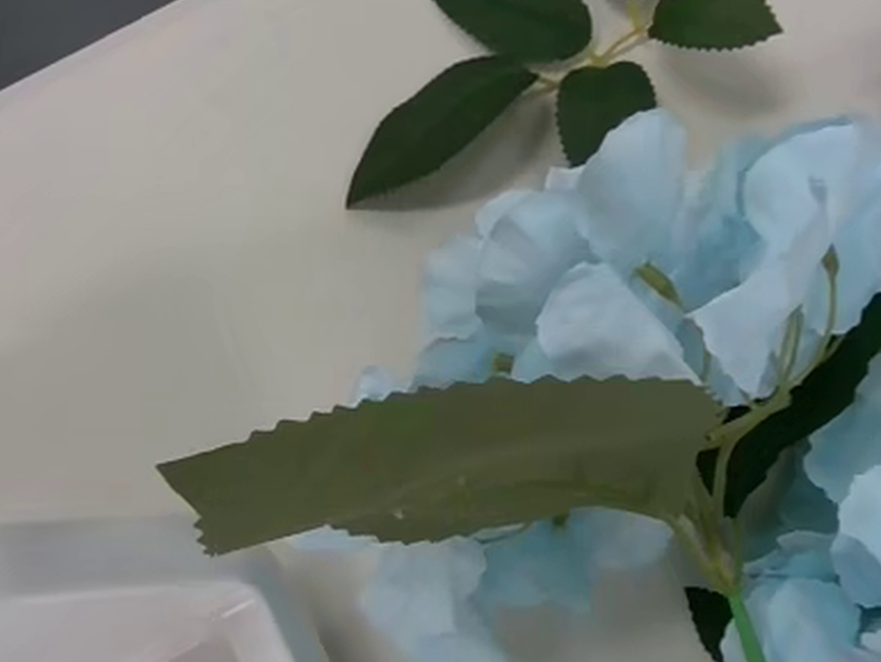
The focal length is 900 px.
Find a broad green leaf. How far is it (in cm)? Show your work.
Position in the image: (450, 112)
Opposite edges: (349, 191), (514, 61)
Apparent span = sqrt((514 - 349)**2 + (191 - 61)**2) = 210 px
True span ~ 7.2 cm
Distance = focal length * true span / apparent span = 900 * 7.2 / 210 = 30.9 cm
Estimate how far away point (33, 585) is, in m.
0.169
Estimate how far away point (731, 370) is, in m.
0.195
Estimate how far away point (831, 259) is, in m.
0.206
